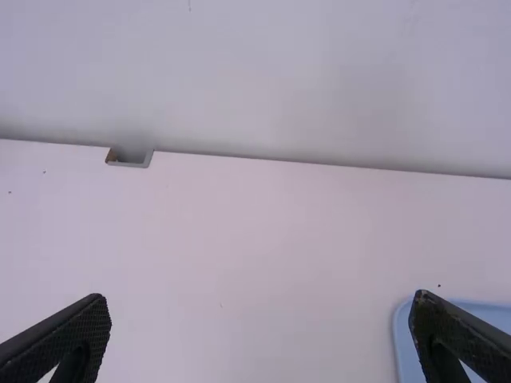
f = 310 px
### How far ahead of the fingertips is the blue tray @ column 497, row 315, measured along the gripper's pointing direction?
about 17.8 cm

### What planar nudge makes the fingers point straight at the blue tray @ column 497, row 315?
right 26.2 cm, then down 19.4 cm

